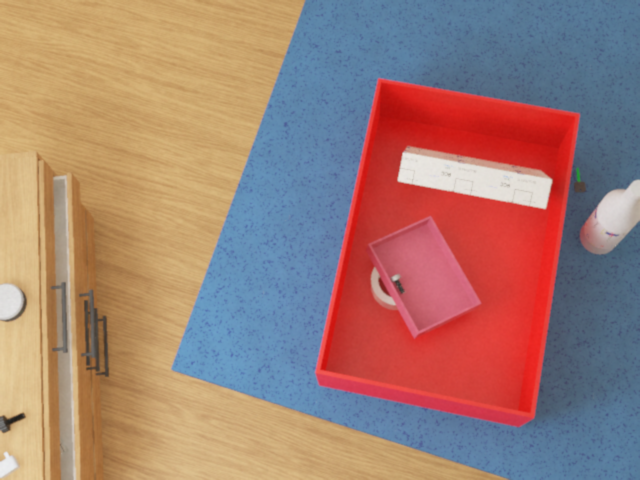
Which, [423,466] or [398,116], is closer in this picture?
[398,116]

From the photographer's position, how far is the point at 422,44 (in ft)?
7.015

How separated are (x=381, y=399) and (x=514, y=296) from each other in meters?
0.342

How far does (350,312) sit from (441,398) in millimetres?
305

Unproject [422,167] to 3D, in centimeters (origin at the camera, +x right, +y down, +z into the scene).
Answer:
(19.4, -13.7, 183.7)

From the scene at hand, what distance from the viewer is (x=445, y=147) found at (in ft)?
6.775

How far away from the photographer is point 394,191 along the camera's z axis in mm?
2042

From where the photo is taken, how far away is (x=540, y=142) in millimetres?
2047

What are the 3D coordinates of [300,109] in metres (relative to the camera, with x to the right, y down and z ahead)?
(-0.042, -0.283, 2.106)

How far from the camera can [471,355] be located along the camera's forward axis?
1.939 metres

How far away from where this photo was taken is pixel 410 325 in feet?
6.162

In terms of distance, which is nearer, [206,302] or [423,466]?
[206,302]

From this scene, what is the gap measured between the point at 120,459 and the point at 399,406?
1029 millimetres

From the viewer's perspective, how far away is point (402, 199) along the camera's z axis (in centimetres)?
203.6

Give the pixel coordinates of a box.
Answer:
[475,177]

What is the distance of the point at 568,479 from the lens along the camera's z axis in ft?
6.129

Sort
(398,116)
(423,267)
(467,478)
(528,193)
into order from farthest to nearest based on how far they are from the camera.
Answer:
(467,478)
(398,116)
(423,267)
(528,193)

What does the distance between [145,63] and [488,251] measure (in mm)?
1417
